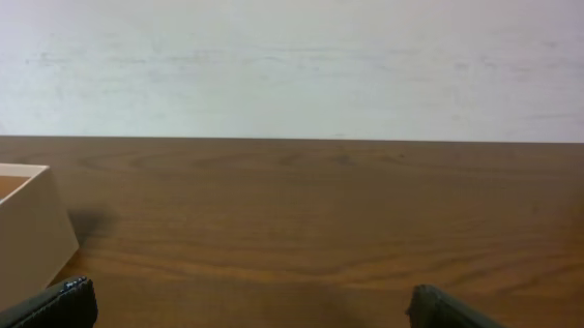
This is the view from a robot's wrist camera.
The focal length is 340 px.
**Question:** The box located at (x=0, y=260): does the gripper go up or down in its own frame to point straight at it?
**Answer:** down

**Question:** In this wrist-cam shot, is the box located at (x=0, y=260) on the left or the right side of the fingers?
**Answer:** left

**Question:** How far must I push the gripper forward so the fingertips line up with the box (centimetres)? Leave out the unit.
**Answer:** 13.9

